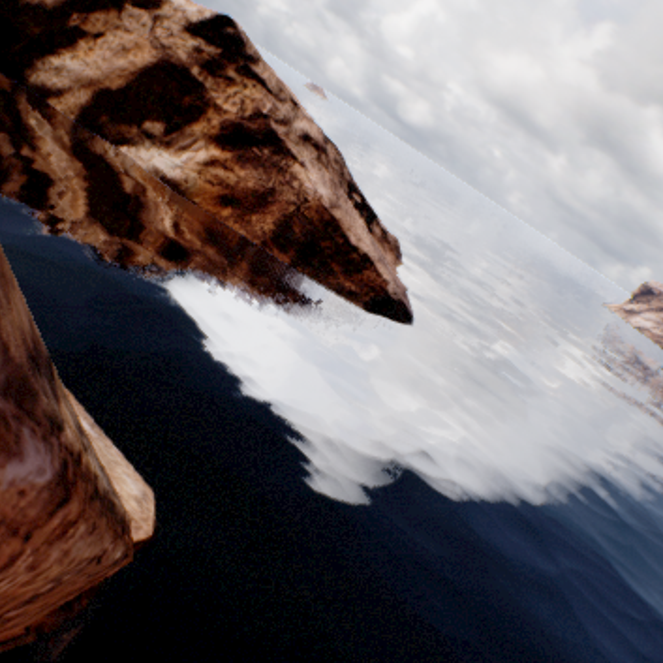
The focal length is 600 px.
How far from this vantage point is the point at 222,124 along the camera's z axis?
3655 cm

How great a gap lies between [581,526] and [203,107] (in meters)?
30.8

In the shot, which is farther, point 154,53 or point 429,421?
point 154,53

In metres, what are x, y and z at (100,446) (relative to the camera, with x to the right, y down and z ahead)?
(-4.60, 2.28, 11.59)

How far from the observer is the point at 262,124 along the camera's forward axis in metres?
36.9

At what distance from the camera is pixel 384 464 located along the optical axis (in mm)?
22228

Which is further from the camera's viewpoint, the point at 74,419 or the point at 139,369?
the point at 139,369

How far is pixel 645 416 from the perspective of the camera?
61.1m

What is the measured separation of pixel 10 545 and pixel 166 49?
37.1 m

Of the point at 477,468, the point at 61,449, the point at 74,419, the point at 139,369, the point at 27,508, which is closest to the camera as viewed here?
the point at 27,508

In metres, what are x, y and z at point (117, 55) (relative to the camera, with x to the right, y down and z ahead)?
(-13.05, -16.64, 36.36)

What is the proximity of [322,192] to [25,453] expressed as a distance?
33.8 metres

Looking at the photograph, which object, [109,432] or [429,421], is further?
[429,421]

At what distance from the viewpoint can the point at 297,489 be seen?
1787 centimetres

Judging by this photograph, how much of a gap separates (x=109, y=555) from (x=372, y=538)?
1246 cm

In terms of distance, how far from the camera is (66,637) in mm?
10190

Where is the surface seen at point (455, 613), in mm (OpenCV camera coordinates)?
(3535, 8168, 17291)

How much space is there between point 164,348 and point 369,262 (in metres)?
19.5

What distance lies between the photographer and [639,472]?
41.9m

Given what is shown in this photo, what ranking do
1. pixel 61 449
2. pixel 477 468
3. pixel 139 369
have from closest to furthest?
pixel 61 449 < pixel 139 369 < pixel 477 468

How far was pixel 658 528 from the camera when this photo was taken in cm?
3408

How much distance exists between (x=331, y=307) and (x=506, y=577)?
58.3ft

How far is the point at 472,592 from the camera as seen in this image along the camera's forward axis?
18.6 m
